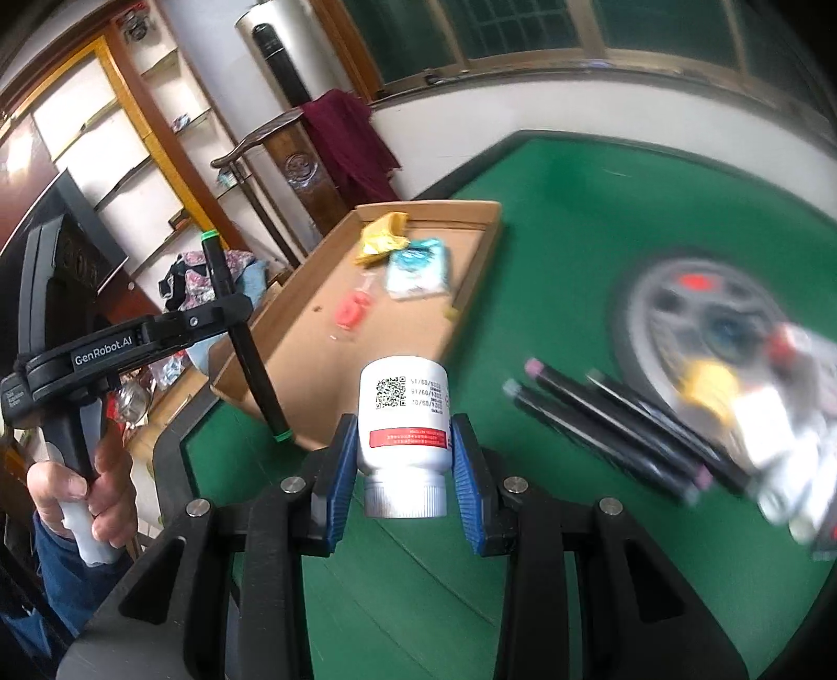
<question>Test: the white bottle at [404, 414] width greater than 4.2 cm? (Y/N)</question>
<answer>N</answer>
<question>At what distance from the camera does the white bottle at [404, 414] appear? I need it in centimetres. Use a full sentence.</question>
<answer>The z-distance from the camera to the white bottle at [404, 414] is 10.1 cm.</answer>
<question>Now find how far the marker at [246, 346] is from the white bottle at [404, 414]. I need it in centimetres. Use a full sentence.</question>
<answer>The marker at [246, 346] lies at a distance from the white bottle at [404, 414] of about 13.5 cm.</answer>
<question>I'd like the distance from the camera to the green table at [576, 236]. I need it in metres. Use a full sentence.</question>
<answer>The camera is separated from the green table at [576, 236] by 0.290 m.</answer>
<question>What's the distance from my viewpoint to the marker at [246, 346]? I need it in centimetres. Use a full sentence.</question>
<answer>From where the picture was taken, the marker at [246, 346] is about 19.0 cm away.</answer>
